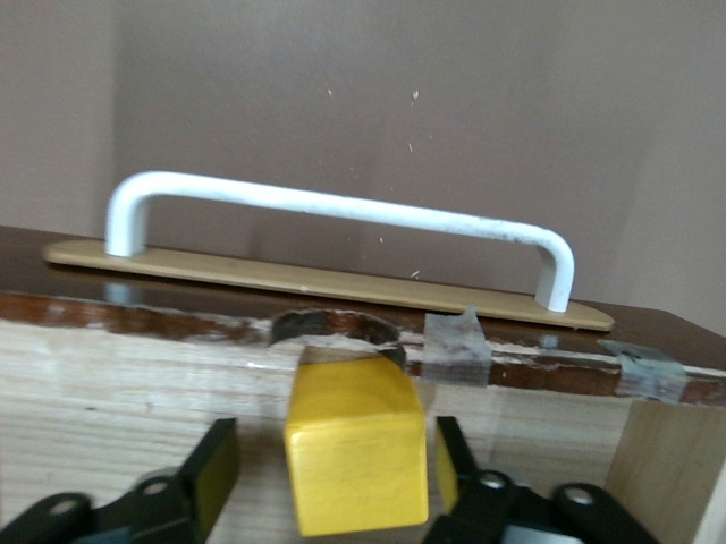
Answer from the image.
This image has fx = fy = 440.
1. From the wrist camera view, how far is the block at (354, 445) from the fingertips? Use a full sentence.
Distance from the claw tips to the block at (354, 445) is estimated at 1.7 centimeters.
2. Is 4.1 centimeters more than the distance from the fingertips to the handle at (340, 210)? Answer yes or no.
No.
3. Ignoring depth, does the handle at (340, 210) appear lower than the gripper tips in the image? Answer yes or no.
No.
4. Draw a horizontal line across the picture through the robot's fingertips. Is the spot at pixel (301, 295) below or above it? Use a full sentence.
The spot at pixel (301, 295) appears above the robot's fingertips in the picture.
